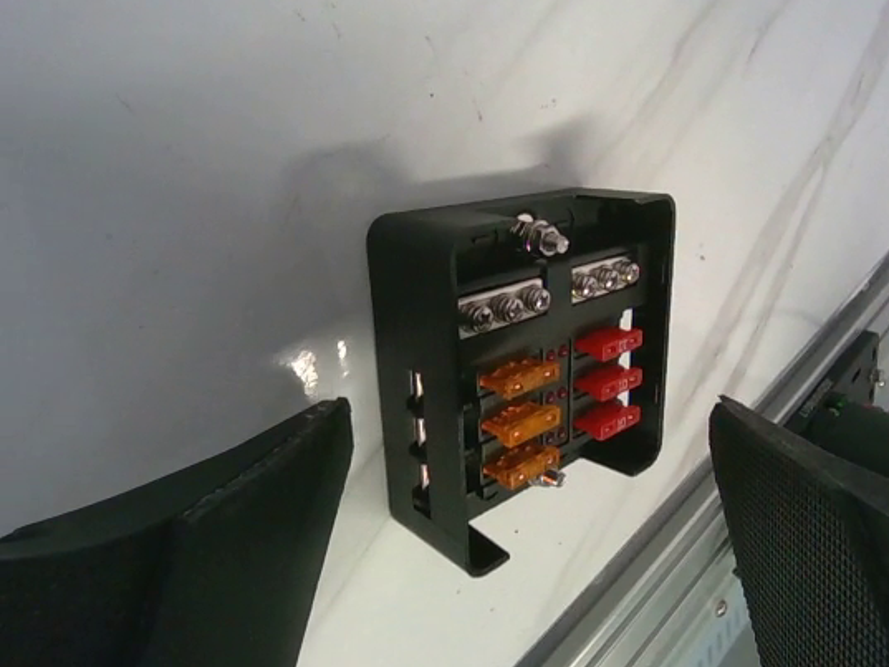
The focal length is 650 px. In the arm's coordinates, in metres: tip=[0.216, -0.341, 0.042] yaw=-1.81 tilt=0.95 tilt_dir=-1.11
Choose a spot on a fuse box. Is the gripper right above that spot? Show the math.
Fuse box: pixel (520, 308)
Where the gripper would land: (491, 401)
Error right in the image ≈ 0.010 m
Error up in the image ≈ 0.021 m
Image right, in the arm's axes = (cos(yaw), sin(yaw)) = (cos(-1.81), sin(-1.81)) = (-0.237, -0.972)
Image up, in the arm's axes = (-sin(yaw), cos(yaw)) = (0.972, -0.237)
Move = error right × image right + error up × image up = 0.010 × (-0.237, -0.972) + 0.021 × (0.972, -0.237) = (0.018, -0.015) m
Target = tip + move = (0.216, -0.341) + (0.018, -0.015) = (0.234, -0.356) m
Length of the move = √(0.018² + (-0.015)²) = 0.023 m
Lined up (within 0.02 m)? 0.023 ≥ 0.02, so no
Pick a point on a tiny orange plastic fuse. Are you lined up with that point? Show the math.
Tiny orange plastic fuse: pixel (523, 421)
Where the gripper would land: (491, 401)
Error right in the image ≈ 0.008 m
Error up in the image ≈ -0.007 m
Image right, in the arm's axes = (cos(yaw), sin(yaw)) = (cos(-1.81), sin(-1.81)) = (-0.237, -0.972)
Image up, in the arm's axes = (-sin(yaw), cos(yaw)) = (0.972, -0.237)
Move = error right × image right + error up × image up = 0.008 × (-0.237, -0.972) + (-0.007) × (0.972, -0.237) = (-0.009, -0.006) m
Target = tip + move = (0.216, -0.341) + (-0.009, -0.006) = (0.207, -0.347) m
Length of the move = √((-0.009)² + (-0.006)²) = 0.011 m
Lined up (within 0.02 m)? 0.011 < 0.02, so yes
